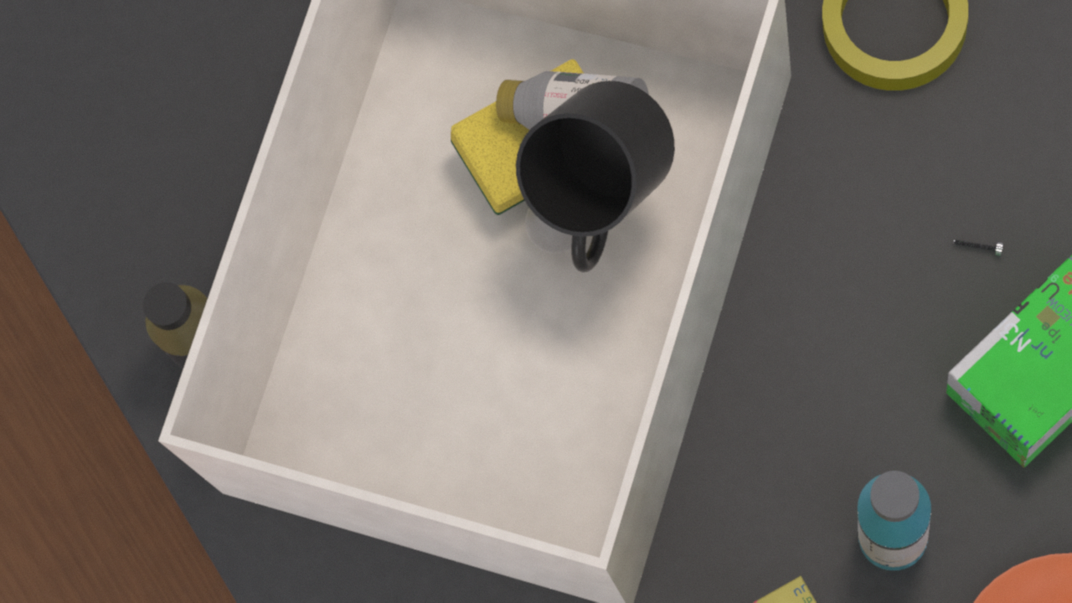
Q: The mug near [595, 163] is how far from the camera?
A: Approximately 5.7 ft
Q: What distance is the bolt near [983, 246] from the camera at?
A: Approximately 5.8 ft
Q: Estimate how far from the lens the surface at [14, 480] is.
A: Approximately 8.2 ft
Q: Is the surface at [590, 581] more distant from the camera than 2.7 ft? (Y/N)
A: Y
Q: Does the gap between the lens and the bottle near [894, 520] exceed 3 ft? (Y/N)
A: Y
